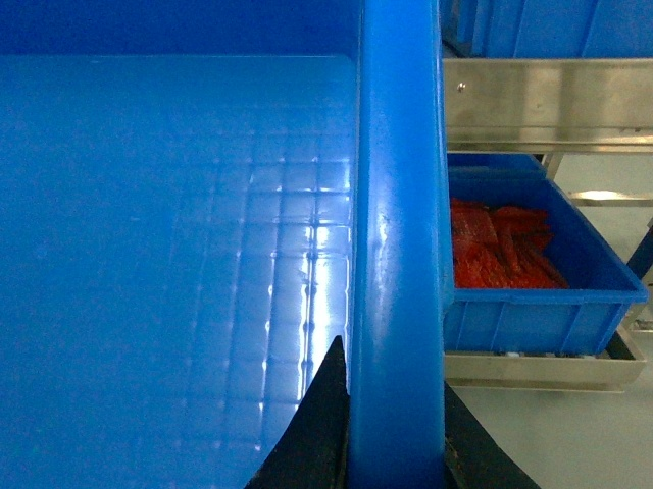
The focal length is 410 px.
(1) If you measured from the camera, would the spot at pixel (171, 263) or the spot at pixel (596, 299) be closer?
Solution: the spot at pixel (171, 263)
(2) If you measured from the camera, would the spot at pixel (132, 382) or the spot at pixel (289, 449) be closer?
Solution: the spot at pixel (289, 449)
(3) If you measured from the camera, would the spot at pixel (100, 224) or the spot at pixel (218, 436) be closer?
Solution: the spot at pixel (218, 436)
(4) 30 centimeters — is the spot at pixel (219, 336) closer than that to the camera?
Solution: yes
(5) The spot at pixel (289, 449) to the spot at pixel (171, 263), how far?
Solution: 20.8 centimeters
